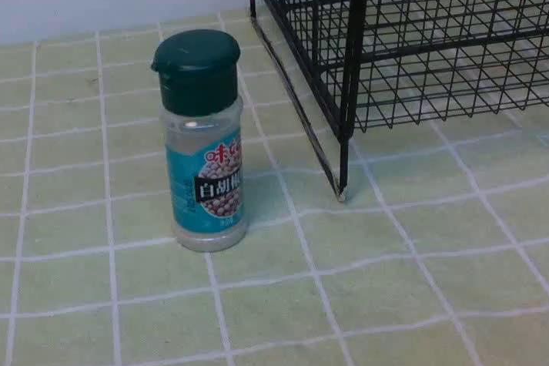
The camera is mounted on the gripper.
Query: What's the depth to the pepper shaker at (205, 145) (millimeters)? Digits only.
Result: 305
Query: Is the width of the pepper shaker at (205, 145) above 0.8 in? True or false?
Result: true
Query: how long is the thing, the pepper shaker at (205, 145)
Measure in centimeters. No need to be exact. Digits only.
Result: 11
